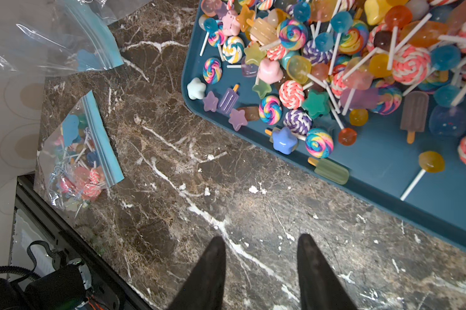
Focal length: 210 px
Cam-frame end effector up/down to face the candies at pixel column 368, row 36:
up
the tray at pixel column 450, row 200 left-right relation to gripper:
right
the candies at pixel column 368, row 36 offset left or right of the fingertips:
7.8 cm to the right
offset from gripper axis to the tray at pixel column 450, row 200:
13.6 cm to the right and 2.5 cm down
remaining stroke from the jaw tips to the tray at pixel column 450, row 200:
5.3 cm
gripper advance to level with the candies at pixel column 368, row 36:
10.3 cm
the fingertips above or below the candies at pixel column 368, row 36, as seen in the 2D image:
below
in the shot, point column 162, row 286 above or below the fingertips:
below
